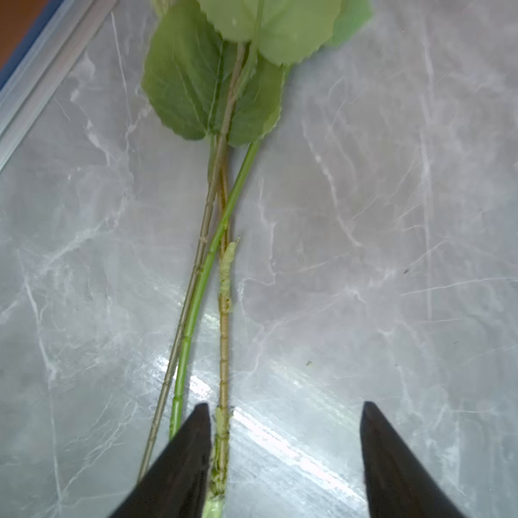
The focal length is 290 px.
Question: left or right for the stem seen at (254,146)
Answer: left

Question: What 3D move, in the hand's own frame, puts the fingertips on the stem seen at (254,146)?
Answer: left: 1.6 cm, up: 6.4 cm and forward: 11.4 cm

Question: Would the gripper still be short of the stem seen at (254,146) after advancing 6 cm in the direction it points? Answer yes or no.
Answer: yes

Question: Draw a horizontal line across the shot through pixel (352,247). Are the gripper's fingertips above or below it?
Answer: below

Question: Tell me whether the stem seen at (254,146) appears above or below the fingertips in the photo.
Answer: above

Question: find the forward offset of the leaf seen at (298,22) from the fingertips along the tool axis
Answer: ~11.5 cm

